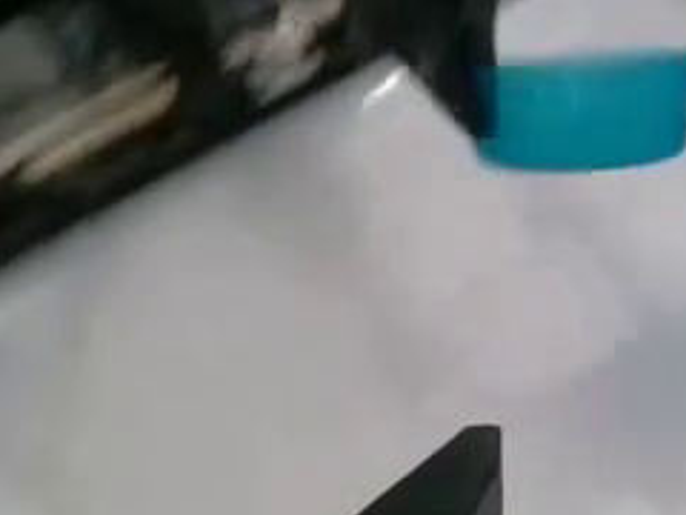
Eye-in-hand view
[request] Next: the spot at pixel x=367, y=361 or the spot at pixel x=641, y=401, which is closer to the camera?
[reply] spot at pixel x=641, y=401
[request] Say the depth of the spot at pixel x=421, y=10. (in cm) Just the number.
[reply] 40.9
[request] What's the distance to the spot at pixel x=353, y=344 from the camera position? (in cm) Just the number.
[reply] 59.5
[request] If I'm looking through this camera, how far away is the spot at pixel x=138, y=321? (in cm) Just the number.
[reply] 71.0
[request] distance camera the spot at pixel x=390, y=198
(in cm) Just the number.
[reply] 67.9
